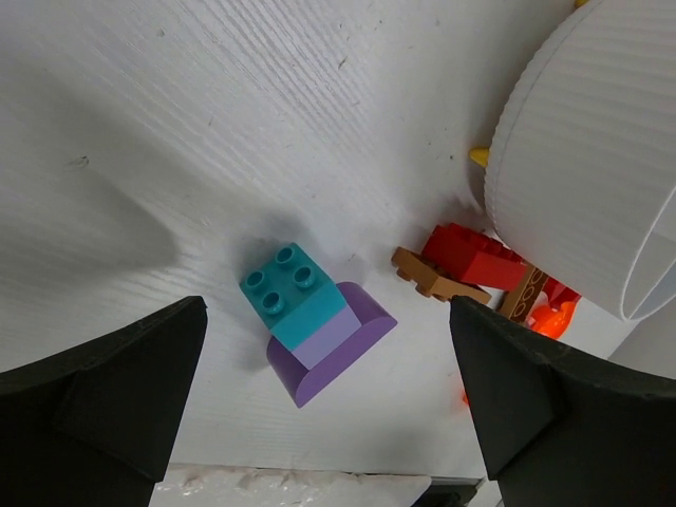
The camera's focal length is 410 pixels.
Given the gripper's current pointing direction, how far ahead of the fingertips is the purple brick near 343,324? 1.1 centimeters
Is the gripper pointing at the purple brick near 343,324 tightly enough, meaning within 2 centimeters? no
